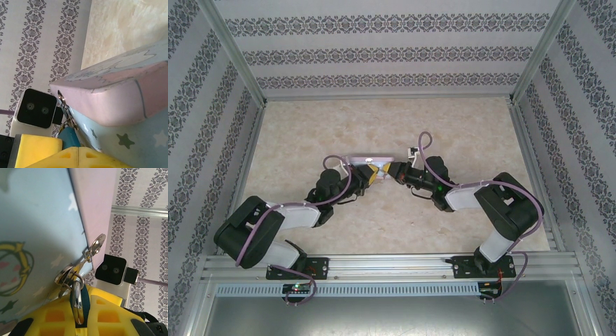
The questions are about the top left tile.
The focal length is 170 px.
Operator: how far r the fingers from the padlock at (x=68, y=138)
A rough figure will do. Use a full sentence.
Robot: The distance separating the padlock at (x=68, y=138) from the fingertips is 1 inch.
